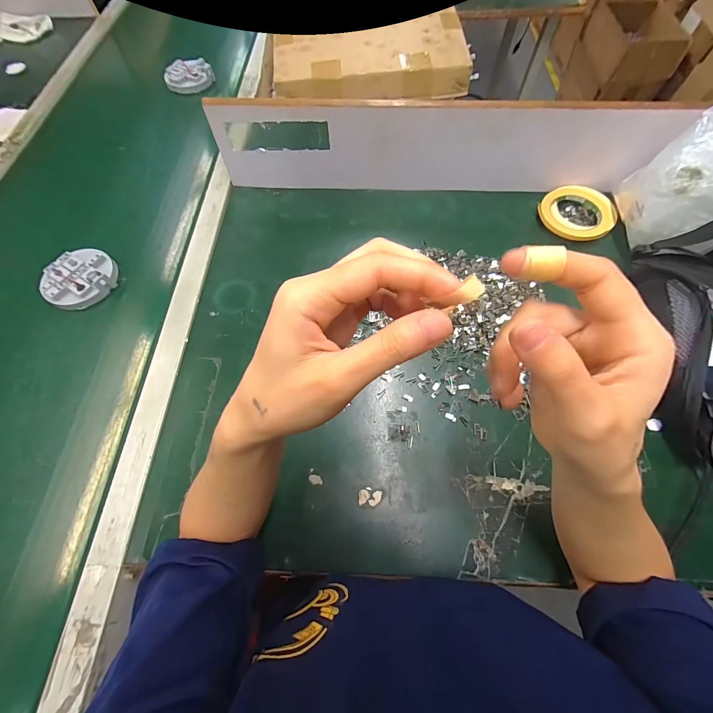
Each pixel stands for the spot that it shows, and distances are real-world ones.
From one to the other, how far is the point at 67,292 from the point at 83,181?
274 millimetres

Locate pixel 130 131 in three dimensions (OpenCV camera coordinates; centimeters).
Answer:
(-46.6, -46.4, 67.0)

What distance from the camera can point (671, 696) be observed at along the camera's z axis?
185 mm

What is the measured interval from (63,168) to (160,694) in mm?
817

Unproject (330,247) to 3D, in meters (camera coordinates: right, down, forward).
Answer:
(-0.043, -0.181, 0.540)

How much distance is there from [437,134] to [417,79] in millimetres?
205

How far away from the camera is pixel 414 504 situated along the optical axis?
36.2 centimetres

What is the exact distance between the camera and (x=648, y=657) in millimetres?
212

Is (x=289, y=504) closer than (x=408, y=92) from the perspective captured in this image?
Yes

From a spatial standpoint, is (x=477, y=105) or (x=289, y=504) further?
(x=477, y=105)

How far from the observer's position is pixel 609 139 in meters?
0.495

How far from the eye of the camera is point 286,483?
0.367 meters

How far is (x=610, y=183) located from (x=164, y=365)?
0.741 m

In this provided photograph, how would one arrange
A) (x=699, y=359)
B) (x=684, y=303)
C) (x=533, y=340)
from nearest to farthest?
(x=533, y=340) < (x=699, y=359) < (x=684, y=303)

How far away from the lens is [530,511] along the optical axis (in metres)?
0.355

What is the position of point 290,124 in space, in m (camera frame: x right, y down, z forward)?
(-0.099, -0.350, 0.489)

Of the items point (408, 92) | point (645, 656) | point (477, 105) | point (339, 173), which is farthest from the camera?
point (408, 92)

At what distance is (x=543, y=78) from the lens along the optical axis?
1791 mm

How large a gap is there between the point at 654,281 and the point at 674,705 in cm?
46.1

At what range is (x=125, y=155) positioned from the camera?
636mm

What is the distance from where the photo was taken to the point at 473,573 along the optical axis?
1.088ft

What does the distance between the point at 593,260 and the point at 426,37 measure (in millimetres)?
734

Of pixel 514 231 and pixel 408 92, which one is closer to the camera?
pixel 514 231
